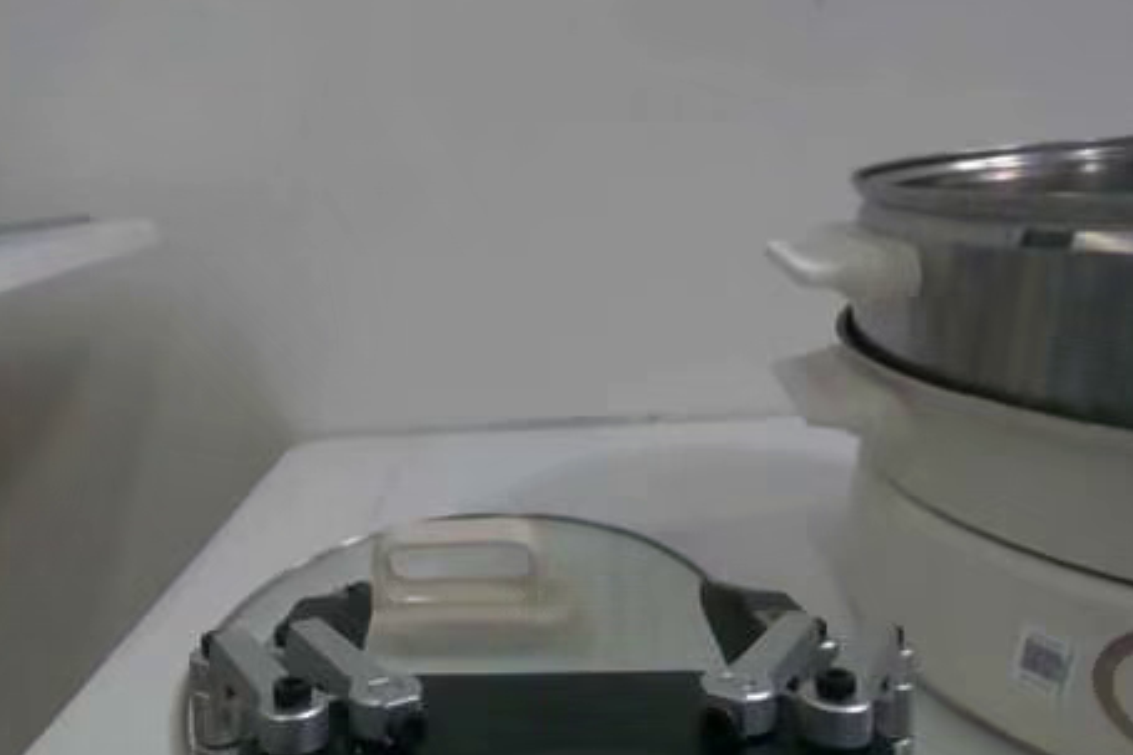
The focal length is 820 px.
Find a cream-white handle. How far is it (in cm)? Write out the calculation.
Pixel: (850, 260)
Endpoints: (775, 262), (917, 262)
Apparent size = 917 - 775 = 142 px
Real size ≈ 5.4 cm
Distance = focal length × real size / apparent size = 820 × 5.4 / 142 = 31.2 cm
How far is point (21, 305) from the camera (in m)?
0.728
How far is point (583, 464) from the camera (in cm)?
64.3
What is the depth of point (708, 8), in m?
0.608
